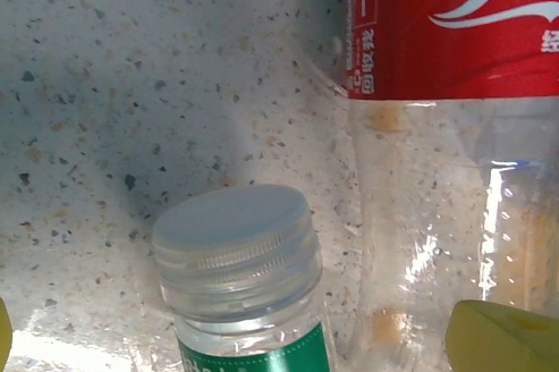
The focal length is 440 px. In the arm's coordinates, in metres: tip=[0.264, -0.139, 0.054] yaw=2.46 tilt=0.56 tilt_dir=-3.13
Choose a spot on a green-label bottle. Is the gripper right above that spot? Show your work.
Green-label bottle: at (244, 273)
Where the gripper would land: (222, 316)
Error right in the image: about 0.004 m
Error up in the image: about 0.009 m
Image right, in the arm's axes = (cos(yaw), sin(yaw)) = (cos(2.46), sin(2.46)) = (-0.777, 0.630)
Image up, in the arm's axes = (-sin(yaw), cos(yaw)) = (-0.630, -0.777)
Move = error right * image right + error up * image up = 0.004 * (-0.777, 0.630) + 0.009 * (-0.630, -0.777) = (-0.009, -0.004) m
Target = tip + move = (0.264, -0.139) + (-0.009, -0.004) = (0.255, -0.143) m
Distance to move = sqrt((-0.009)^2 + (-0.004)^2) = 0.010 m
Lined up (within 0.02 m)? 0.010 < 0.02, so yes
